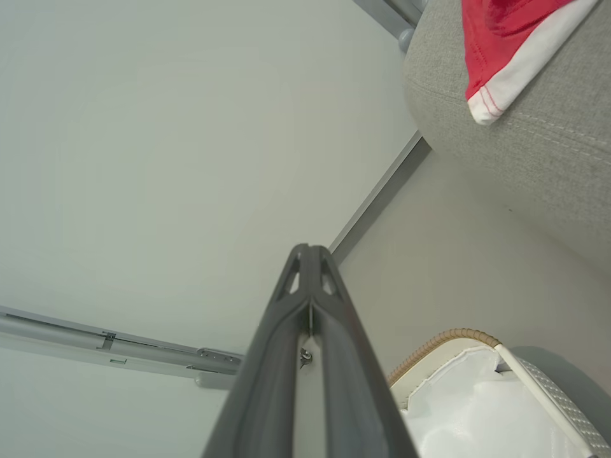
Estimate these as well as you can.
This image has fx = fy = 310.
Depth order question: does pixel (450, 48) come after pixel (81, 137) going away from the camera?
no
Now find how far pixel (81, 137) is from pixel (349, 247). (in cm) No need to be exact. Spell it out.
sixty-six centimetres
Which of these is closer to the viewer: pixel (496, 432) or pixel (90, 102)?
pixel (496, 432)
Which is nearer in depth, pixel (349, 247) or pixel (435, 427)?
pixel (435, 427)
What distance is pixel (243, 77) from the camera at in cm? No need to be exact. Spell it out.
sixty-one centimetres
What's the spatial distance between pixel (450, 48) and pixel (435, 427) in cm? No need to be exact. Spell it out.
forty-eight centimetres
